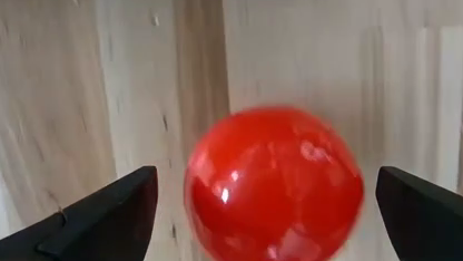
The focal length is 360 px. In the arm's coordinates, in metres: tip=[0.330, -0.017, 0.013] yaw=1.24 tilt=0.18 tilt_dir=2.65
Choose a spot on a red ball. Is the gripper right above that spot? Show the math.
Red ball: pixel (273, 193)
Going straight down, the gripper lands at: (276, 185)
Offset right in the image ~ -0.003 m
Offset up in the image ~ 0.002 m
Image right, in the arm's axes = (cos(yaw), sin(yaw)) = (cos(1.24), sin(1.24)) = (0.325, 0.946)
Image up, in the arm's axes = (-sin(yaw), cos(yaw)) = (-0.946, 0.325)
Move = offset right * image right + offset up * image up = -0.003 * (0.325, 0.946) + 0.002 * (-0.946, 0.325) = (-0.003, -0.002) m
Target = tip + move = (0.330, -0.017) + (-0.003, -0.002) = (0.327, -0.019) m
Distance to move = sqrt((-0.003)**2 + (-0.002)**2) = 0.004 m
Lined up (within 0.02 m)? 0.004 < 0.02, so yes
